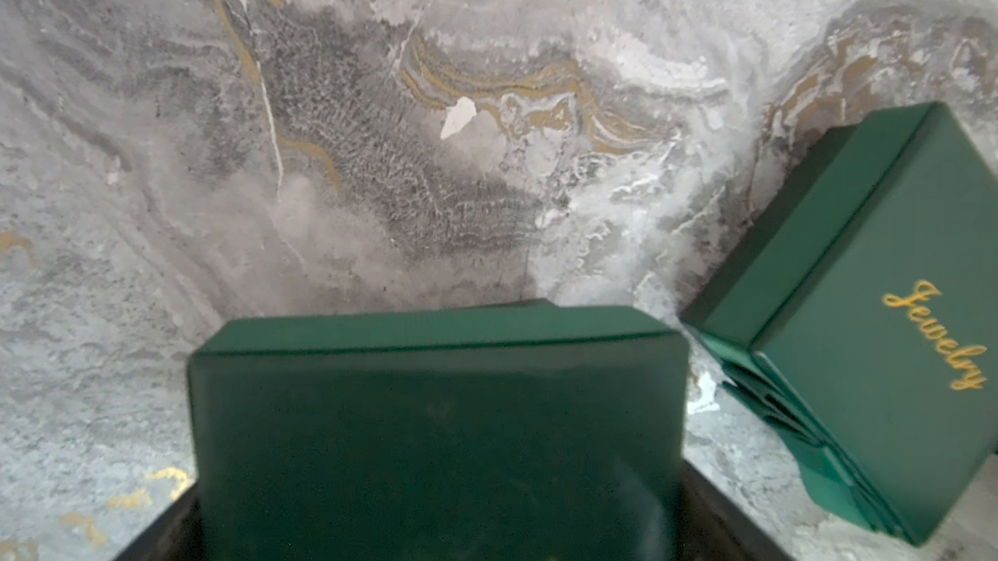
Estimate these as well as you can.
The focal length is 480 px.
### The green lift-off lid box at column 883, row 317 — how far ahead of the fingertips along the approach axis?
A. 1.5 inches
B. 2.6 inches
A. 1.5 inches

### am i left of the green lift-off lid box at column 883, row 317
A. Yes
B. No
A. Yes

